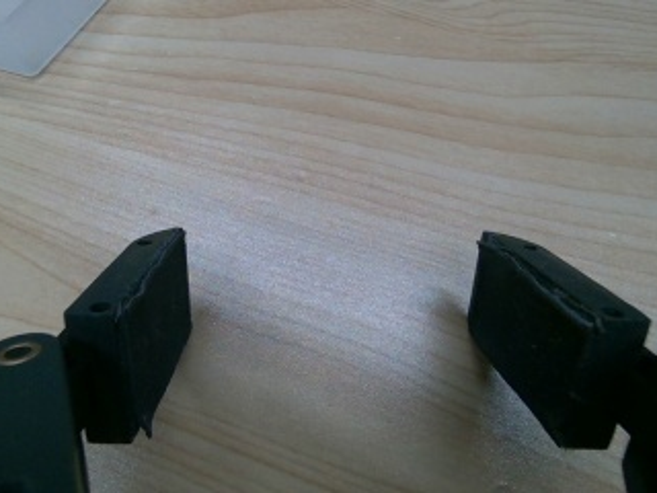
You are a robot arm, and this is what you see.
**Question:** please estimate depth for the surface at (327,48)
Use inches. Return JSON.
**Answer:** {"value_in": 6.0}

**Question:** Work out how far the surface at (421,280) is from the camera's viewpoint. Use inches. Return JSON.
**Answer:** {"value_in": 4.5}

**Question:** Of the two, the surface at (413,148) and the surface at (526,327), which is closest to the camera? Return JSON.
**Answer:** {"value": "surface at (526,327)"}

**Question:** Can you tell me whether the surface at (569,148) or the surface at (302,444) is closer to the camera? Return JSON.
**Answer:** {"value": "surface at (302,444)"}

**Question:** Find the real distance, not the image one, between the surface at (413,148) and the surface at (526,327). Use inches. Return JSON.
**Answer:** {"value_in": 2.8}

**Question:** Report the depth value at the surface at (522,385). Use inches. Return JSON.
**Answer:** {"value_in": 3.2}

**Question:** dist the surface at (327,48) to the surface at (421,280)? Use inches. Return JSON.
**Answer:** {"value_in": 3.5}

